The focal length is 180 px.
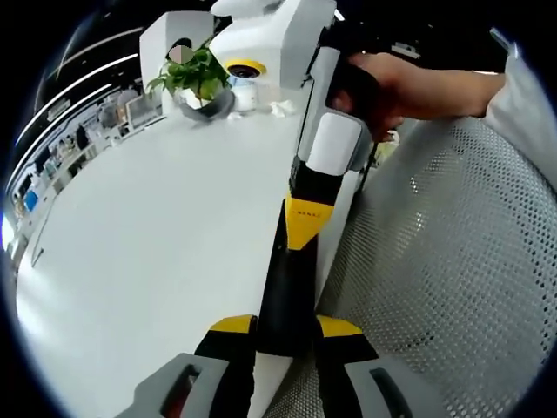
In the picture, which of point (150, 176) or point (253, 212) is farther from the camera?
point (150, 176)

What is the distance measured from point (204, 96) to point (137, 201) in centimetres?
45.7

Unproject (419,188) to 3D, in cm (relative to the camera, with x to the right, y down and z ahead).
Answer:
(10.9, -3.0, 12.3)

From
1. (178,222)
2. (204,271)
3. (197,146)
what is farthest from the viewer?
(197,146)

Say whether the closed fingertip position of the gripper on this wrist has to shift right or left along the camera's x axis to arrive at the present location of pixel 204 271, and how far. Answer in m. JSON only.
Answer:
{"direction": "left", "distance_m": 0.072}

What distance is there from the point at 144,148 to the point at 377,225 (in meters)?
0.587

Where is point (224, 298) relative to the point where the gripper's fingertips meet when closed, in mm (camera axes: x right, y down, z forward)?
(-48, 8, 8)

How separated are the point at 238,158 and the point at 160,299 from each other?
236 millimetres

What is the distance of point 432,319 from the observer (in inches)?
2.77

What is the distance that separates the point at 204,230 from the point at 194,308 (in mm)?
84

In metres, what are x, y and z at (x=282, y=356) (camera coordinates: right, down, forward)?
(-0.004, 0.091, 0.103)

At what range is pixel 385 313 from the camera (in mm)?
105

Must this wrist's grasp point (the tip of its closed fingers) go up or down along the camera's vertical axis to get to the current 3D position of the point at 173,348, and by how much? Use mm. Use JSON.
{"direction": "down", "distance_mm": 46}

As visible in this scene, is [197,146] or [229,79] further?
[229,79]

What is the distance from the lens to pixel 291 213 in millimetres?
108

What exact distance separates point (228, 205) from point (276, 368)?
0.173 m

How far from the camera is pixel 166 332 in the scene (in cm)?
10.6

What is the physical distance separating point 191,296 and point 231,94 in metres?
0.581

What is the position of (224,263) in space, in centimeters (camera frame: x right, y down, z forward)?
(-5.7, 3.5, 15.4)

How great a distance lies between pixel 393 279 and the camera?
0.380ft

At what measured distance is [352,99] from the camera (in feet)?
0.234

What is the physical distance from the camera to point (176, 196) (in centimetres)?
21.9

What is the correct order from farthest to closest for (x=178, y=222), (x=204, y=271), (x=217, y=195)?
1. (x=217, y=195)
2. (x=178, y=222)
3. (x=204, y=271)

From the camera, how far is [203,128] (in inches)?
16.63

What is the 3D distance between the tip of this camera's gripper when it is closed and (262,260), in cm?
4.3

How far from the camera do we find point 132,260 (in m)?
0.147

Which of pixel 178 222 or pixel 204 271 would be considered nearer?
pixel 204 271
